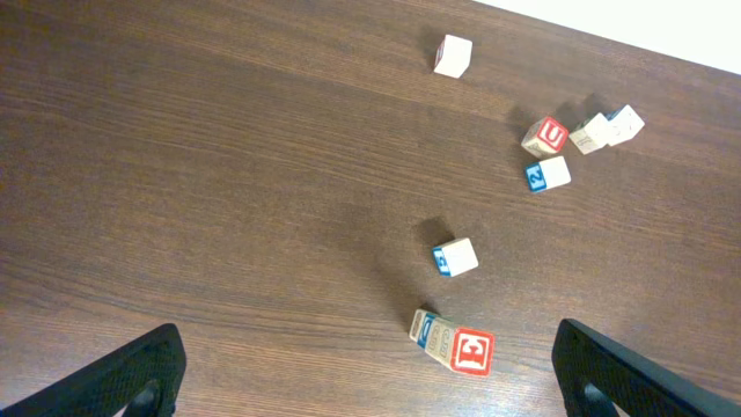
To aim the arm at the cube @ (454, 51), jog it 8.9 cm right and 4.7 cm up.
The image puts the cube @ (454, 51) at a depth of 40.5 cm.
